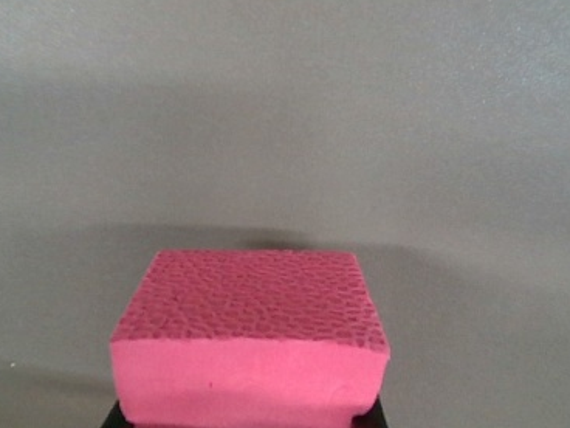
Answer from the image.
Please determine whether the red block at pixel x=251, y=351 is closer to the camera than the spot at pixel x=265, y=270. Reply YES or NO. YES
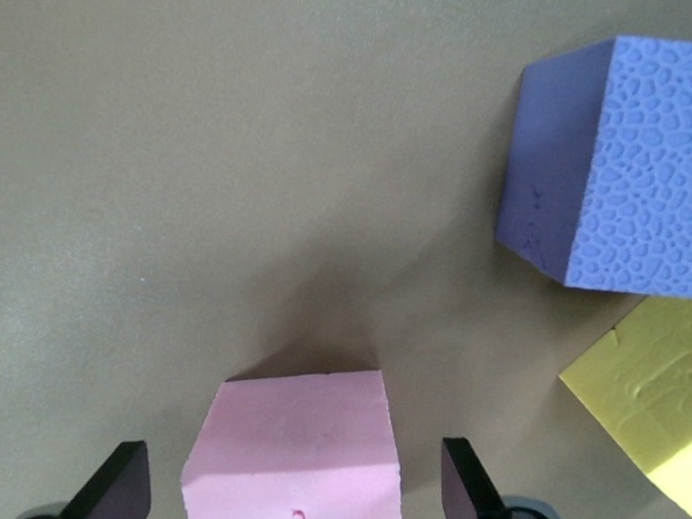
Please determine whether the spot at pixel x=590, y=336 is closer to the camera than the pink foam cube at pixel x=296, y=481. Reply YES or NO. NO
